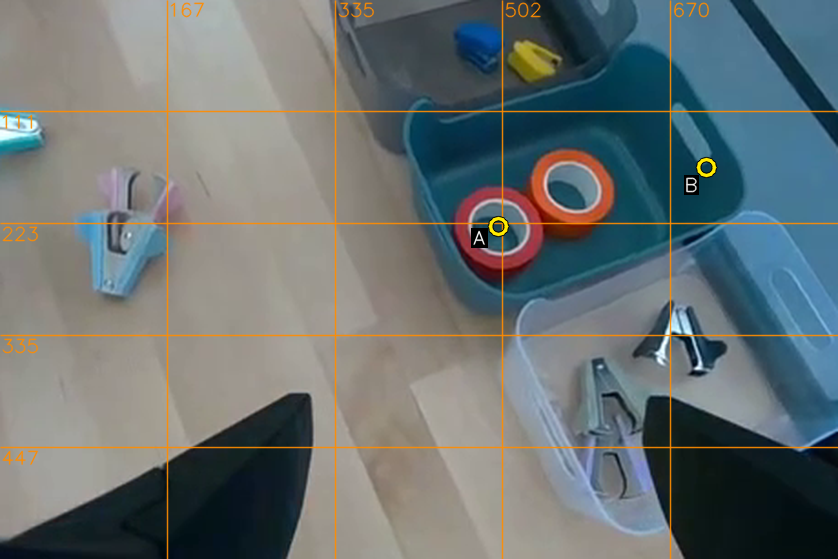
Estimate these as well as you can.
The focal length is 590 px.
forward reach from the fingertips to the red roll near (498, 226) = 33.0 cm
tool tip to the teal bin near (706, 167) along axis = 32.0 cm
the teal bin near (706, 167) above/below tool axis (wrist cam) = 1.1 cm up
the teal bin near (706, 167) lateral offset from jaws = 17.9 cm right
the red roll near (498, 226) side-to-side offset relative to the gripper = 3.9 cm right
